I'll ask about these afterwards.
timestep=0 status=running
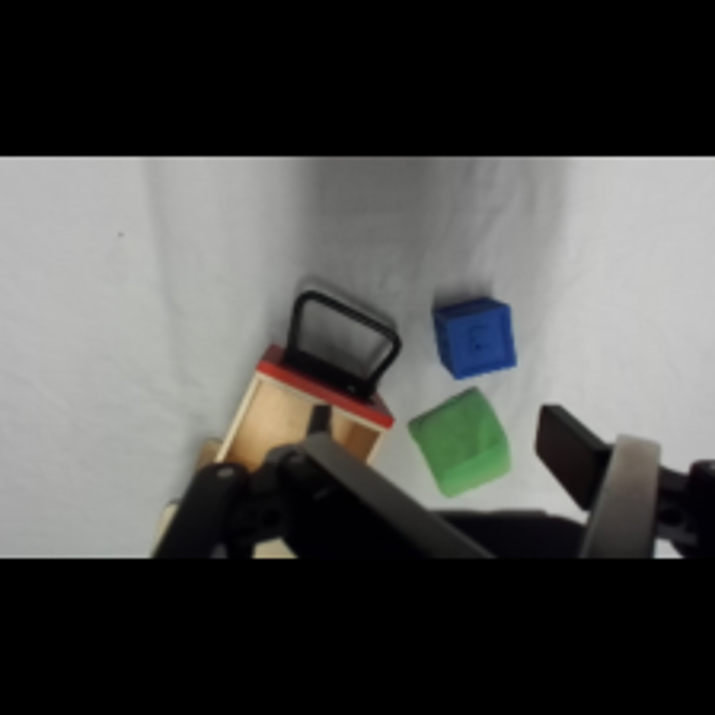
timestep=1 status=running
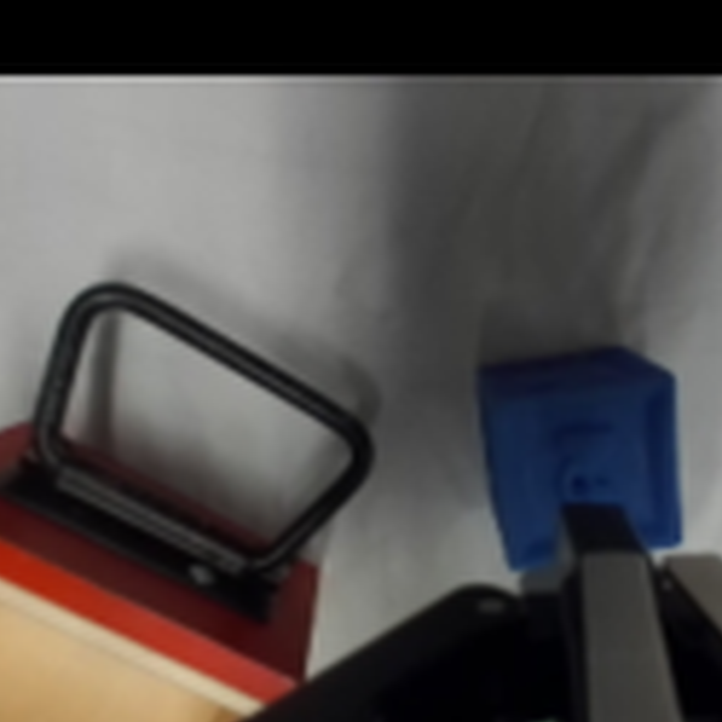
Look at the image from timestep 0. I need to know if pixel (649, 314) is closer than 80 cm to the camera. Yes
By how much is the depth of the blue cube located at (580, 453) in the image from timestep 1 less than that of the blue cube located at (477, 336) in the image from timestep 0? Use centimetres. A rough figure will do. 13
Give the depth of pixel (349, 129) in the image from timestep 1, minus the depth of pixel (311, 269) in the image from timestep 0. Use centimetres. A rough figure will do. -12
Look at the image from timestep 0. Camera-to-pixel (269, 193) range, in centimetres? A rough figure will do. 34
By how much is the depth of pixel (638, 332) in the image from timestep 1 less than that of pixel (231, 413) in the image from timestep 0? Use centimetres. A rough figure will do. 15
